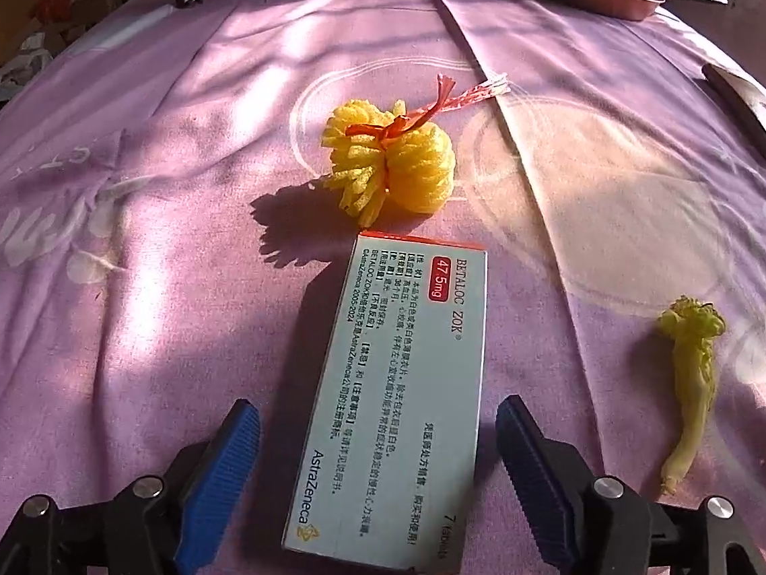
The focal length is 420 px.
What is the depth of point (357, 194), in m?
0.147
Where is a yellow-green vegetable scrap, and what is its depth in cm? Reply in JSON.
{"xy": [691, 365], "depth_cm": 11.5}
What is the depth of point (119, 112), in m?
0.241
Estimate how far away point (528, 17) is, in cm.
32.7
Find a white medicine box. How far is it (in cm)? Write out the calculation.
Position in the image: (398, 406)
Edge pixels: (317, 389), (479, 416)
Size in the image = √((479 - 317)² + (416 - 389)²) = 164 px
Real size ≈ 4.6 cm
Depth = focal length · real size / size in the image = 420 · 4.6 / 164 = 11.8 cm
